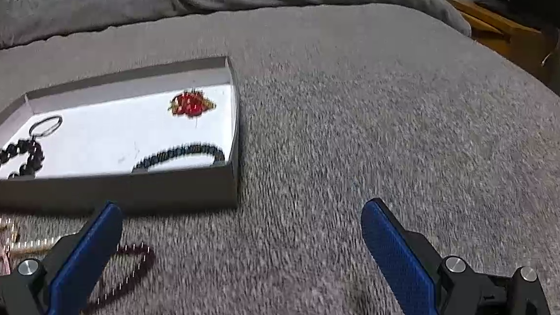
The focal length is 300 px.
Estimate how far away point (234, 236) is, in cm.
16.6
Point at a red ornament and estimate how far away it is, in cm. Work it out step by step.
Location: (191, 104)
Edge pixels: (168, 109), (210, 99)
Size in pixels = √((210 - 168)² + (109 - 99)²) = 43 px
Actual size ≈ 4.5 cm
Distance from the camera = focal length × actual size / size in pixels = 300 × 4.5 / 43 = 31.4 cm
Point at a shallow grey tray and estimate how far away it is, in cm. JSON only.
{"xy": [96, 189], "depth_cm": 17.3}
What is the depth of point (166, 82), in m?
0.340
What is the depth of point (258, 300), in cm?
13.3
